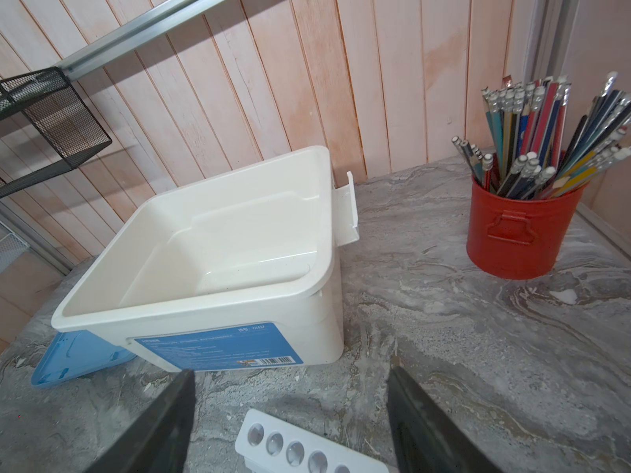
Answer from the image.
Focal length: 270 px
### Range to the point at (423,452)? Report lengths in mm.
76 mm.

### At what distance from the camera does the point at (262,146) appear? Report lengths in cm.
54.1 cm.

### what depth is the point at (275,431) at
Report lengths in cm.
25.2 cm.

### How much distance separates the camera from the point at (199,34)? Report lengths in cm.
42.3 cm.

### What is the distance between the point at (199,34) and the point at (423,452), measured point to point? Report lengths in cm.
55.8 cm.

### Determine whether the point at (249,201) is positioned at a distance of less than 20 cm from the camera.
Nope.

